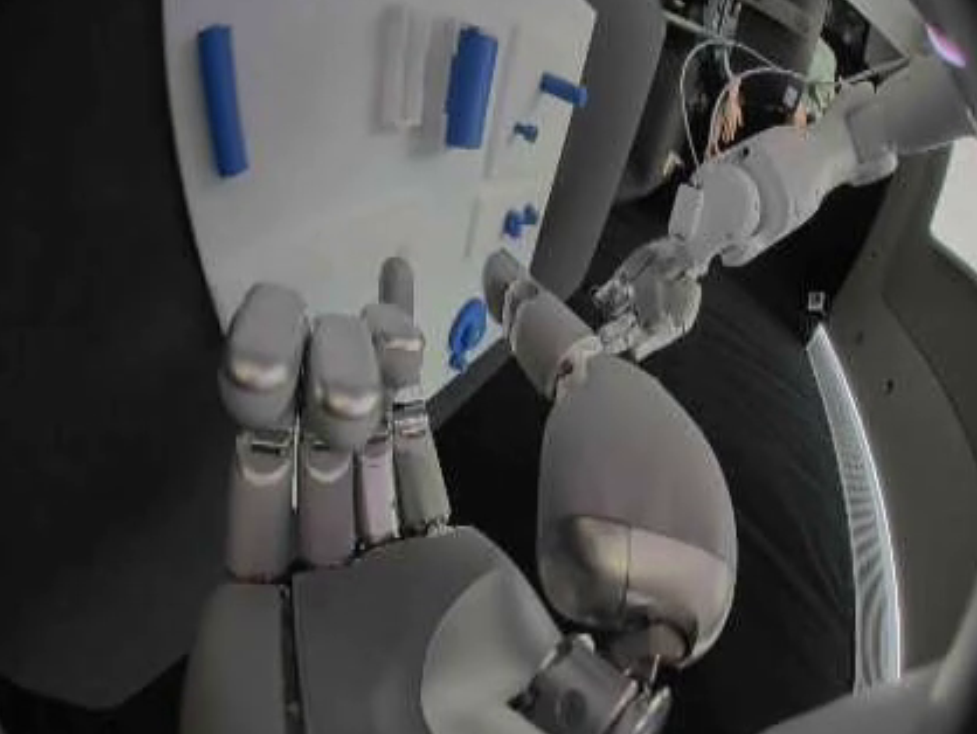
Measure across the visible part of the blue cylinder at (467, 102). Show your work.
Physical size ≈ 5.9 cm
Opposite edges: (460, 145), (479, 30)
Size in pixels = √((479 − 460)² + (145 − 30)²) = 117 px
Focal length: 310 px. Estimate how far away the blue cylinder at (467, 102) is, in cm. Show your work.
Distance from the camera = focal length × physical size ÷ size in pixels = 310 × 5.9 ÷ 117 = 15.6 cm
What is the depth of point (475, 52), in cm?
15.1
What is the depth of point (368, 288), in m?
0.224
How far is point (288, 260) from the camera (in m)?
0.163
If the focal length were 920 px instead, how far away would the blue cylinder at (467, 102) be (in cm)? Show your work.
Distance from the camera = focal length × physical size ÷ size in pixels = 920 × 5.9 ÷ 117 = 46.4 cm
